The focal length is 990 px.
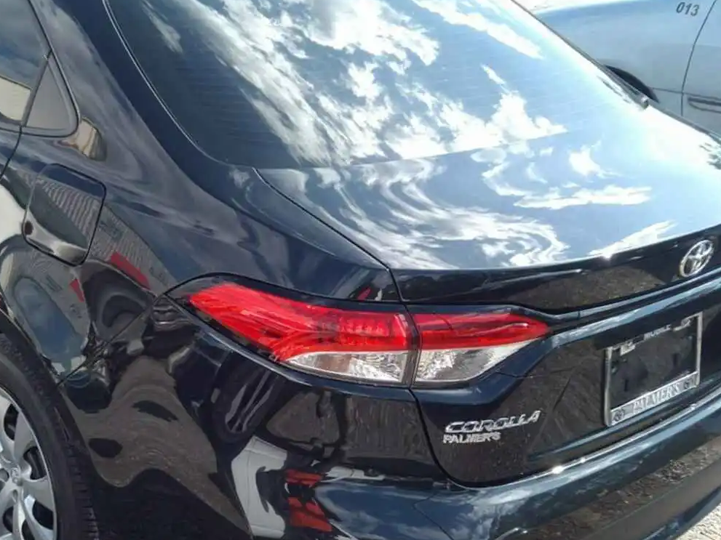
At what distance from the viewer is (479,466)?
1946mm

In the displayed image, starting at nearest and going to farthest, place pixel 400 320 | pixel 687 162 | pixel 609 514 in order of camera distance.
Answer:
pixel 400 320 → pixel 609 514 → pixel 687 162

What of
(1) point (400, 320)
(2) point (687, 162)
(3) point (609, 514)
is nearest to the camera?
(1) point (400, 320)

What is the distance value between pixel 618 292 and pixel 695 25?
12.4 feet

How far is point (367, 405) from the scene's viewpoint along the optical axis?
6.03 ft

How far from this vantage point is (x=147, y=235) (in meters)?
2.01

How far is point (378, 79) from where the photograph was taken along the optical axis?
249 cm

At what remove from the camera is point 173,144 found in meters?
2.09

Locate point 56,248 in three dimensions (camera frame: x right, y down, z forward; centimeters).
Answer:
(-68, -5, 217)

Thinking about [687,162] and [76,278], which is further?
[687,162]

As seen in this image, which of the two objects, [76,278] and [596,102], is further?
[596,102]

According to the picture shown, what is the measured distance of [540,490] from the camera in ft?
6.66

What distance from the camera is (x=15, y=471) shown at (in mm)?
2446

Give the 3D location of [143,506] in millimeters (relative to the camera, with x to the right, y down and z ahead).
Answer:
(-469, 513, 2082)

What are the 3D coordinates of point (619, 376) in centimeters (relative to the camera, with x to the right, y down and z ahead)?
(54, 23, 216)

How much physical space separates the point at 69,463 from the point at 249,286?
70 centimetres

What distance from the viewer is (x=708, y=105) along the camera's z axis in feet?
17.6

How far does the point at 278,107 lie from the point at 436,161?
374mm

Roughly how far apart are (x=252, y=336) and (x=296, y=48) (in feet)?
2.95

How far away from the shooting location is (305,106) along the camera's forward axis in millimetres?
2291

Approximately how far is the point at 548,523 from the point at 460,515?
23cm

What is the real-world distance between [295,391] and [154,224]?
48cm
